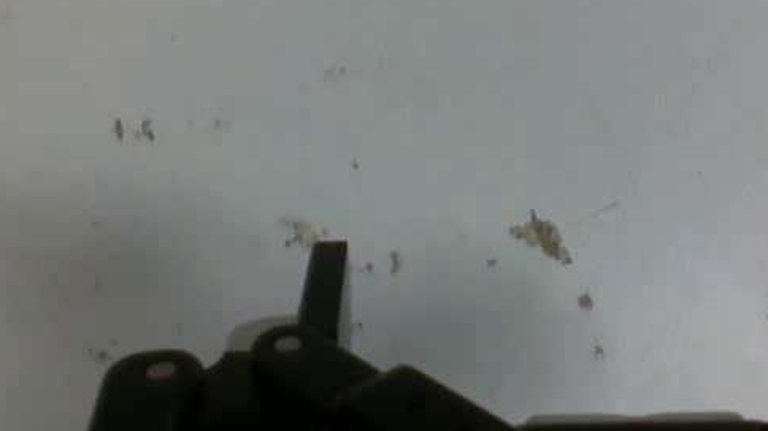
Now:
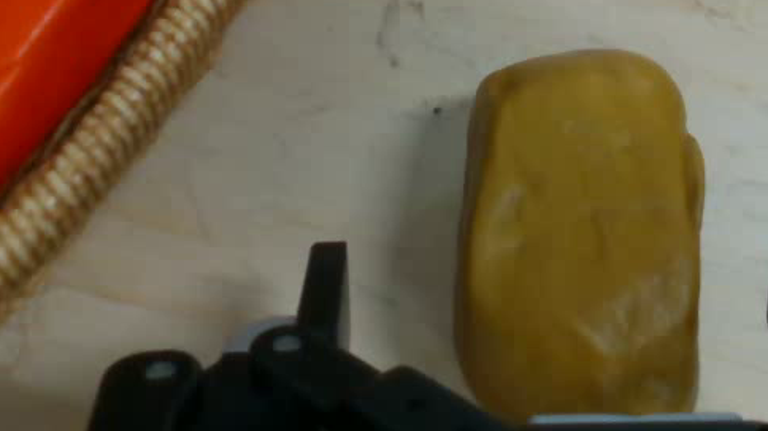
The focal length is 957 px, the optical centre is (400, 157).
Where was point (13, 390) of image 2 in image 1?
out of view
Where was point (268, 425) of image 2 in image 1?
moved
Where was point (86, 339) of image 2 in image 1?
out of view
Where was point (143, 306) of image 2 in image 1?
out of view
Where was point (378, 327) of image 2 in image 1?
out of view
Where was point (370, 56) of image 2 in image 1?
out of view
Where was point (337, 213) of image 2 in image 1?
out of view
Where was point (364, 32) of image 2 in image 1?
out of view
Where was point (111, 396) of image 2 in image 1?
on the gripper
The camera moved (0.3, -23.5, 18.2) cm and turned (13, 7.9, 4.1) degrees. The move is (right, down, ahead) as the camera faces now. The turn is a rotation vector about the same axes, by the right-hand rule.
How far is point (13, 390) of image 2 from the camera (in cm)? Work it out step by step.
Same point in image 1: out of view, so can't triangulate
Depth ≈ 21.4 cm
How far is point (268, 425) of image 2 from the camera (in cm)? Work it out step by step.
Same point in image 1: it moved, so can't triangulate
Depth ≈ 13.4 cm
